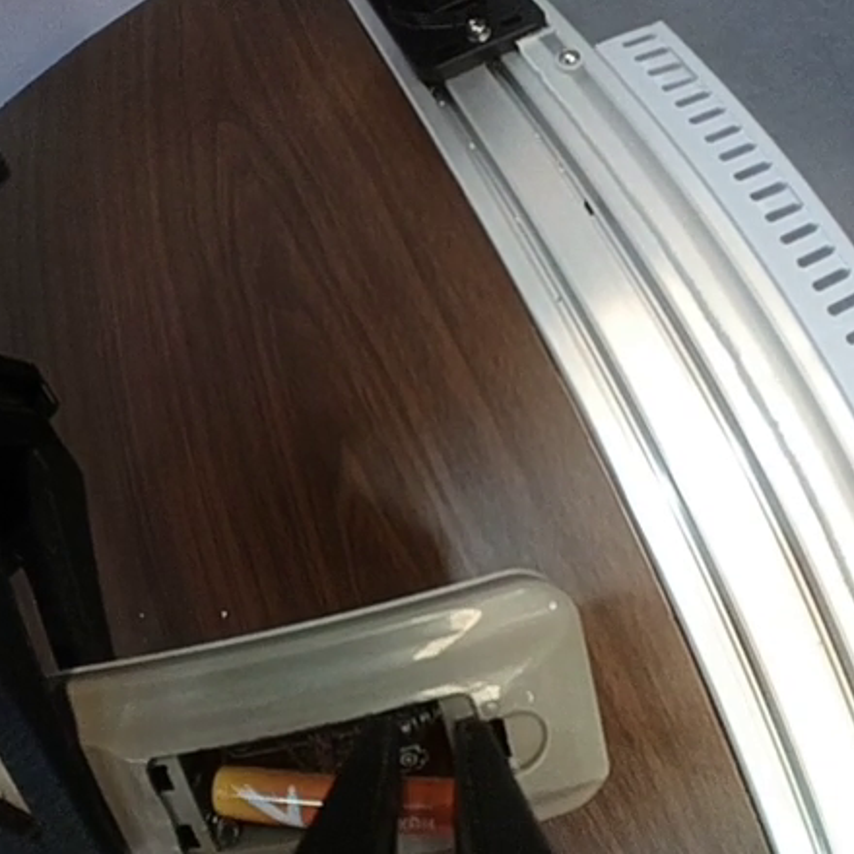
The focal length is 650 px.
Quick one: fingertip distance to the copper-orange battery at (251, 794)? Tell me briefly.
Roughly 3.0cm.
